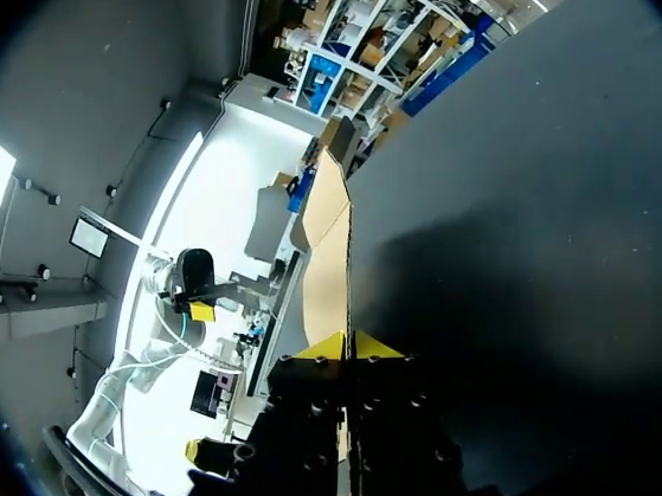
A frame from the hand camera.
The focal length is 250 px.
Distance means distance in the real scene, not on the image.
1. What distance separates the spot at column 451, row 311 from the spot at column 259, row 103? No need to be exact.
The spot at column 451, row 311 and the spot at column 259, row 103 sit about 4.0 m from each other.
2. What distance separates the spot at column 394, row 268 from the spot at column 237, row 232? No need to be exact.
The spot at column 394, row 268 and the spot at column 237, row 232 sit about 3.3 m from each other.
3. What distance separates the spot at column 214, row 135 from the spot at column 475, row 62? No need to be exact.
The spot at column 214, row 135 and the spot at column 475, row 62 sit about 3.5 m from each other.
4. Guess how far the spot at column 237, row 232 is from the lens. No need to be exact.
The camera's distance to the spot at column 237, row 232 comes out to 3.3 m.
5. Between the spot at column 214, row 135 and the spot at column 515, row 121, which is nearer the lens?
Of the two, the spot at column 515, row 121 and the spot at column 214, row 135, the one nearest the camera is the spot at column 515, row 121.
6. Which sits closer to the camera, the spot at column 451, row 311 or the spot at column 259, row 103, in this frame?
Checking the spot at column 451, row 311 against the spot at column 259, row 103, the one with less depth is the spot at column 451, row 311.
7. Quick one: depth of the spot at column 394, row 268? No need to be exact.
In camera coordinates, the spot at column 394, row 268 has a depth of 0.3 m.
